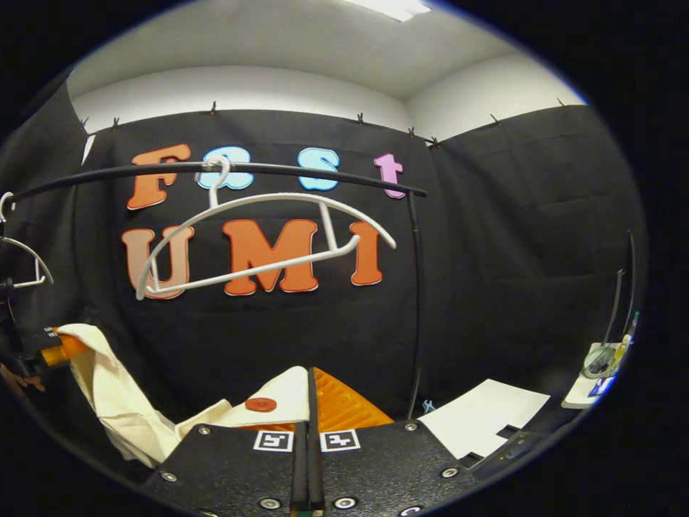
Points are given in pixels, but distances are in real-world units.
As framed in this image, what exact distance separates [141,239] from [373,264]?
1.026 meters

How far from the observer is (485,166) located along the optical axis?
43.42 inches

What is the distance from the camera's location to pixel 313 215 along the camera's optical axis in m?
0.941

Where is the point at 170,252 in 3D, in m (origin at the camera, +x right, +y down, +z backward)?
(-0.647, -0.031, -0.679)

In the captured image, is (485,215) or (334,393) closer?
(334,393)

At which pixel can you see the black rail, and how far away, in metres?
(215, 169), 0.268 metres

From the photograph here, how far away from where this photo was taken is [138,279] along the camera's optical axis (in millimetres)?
623

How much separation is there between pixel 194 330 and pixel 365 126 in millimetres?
1501

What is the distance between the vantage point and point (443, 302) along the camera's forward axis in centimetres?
129.3

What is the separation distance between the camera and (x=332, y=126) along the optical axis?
1.054 meters

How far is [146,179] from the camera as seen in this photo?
0.613 meters

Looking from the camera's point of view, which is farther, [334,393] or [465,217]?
[465,217]

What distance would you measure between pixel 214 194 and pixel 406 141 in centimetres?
142.1

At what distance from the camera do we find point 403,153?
4.099 feet

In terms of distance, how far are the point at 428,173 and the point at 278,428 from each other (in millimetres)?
1557

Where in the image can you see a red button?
(260, 404)

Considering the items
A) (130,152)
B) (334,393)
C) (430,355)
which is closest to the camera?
(334,393)

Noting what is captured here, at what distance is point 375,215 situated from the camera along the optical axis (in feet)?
3.552

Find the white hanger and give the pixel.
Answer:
(265, 240)

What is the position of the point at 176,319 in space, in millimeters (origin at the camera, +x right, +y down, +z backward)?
(-653, 276, -695)
